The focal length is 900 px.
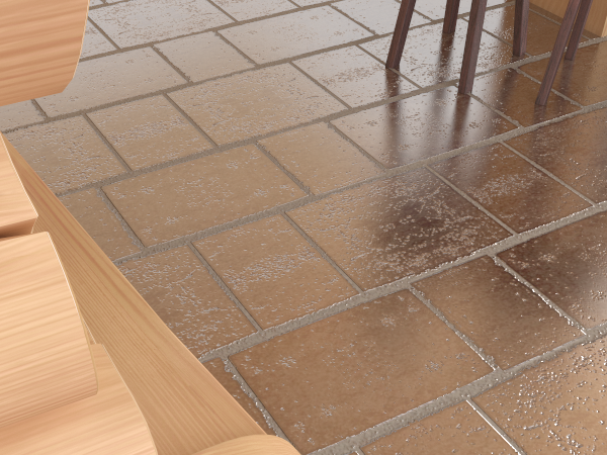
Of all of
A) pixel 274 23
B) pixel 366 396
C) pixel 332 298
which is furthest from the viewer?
pixel 274 23

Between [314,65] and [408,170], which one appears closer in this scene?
[408,170]

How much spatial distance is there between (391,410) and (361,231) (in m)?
0.66

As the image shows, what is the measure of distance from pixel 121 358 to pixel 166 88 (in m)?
1.56

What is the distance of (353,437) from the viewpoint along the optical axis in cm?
195

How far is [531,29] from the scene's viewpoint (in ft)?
12.0

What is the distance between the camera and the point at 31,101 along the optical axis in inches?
121

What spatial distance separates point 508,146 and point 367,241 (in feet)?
2.33

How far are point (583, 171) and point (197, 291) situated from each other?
4.24ft

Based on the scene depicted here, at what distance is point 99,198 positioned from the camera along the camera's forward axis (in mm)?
2623

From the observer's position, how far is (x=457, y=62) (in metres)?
3.42

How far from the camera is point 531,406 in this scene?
205 cm

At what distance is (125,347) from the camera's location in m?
1.85

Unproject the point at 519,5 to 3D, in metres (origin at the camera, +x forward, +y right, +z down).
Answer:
(3.35, 0.78, -0.80)

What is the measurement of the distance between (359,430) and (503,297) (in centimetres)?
60

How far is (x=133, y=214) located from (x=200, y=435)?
3.38ft

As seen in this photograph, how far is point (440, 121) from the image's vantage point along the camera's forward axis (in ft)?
10.0

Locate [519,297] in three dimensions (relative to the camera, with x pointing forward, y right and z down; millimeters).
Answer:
(2346, 549, 180)

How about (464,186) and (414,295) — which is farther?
(464,186)

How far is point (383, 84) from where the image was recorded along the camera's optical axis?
3.26m

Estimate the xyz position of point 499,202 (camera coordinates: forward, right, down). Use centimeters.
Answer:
(269, 57, -7)

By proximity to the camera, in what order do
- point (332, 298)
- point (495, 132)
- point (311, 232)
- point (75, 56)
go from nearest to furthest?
point (75, 56) → point (332, 298) → point (311, 232) → point (495, 132)

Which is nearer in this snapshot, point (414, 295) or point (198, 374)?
point (198, 374)
